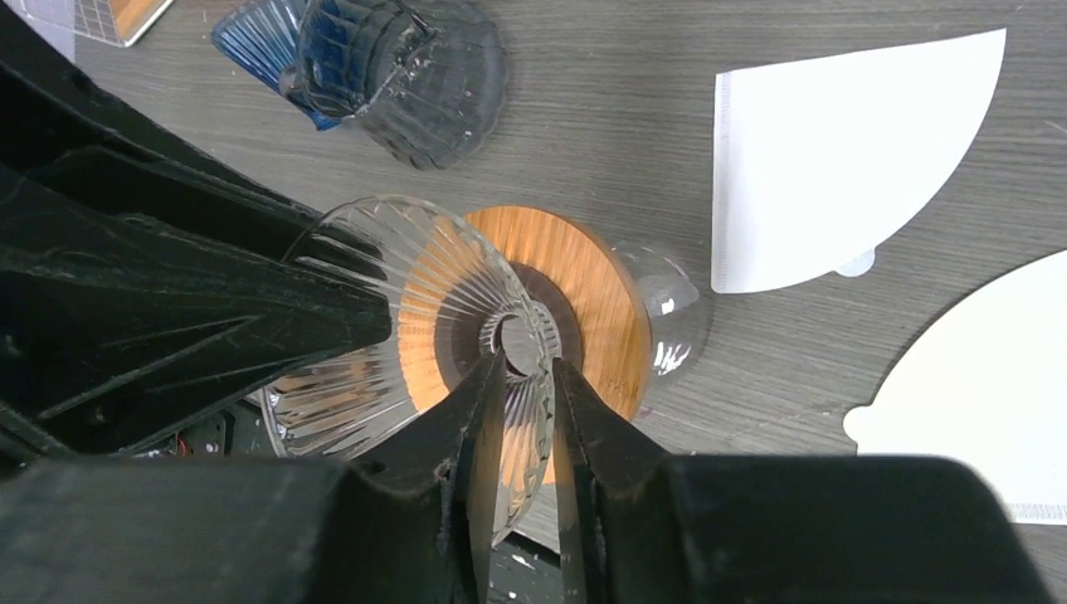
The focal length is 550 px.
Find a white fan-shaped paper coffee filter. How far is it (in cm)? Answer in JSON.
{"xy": [846, 128], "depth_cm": 26.2}
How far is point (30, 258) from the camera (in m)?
0.093
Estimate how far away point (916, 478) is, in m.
0.034
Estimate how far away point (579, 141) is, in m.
0.329
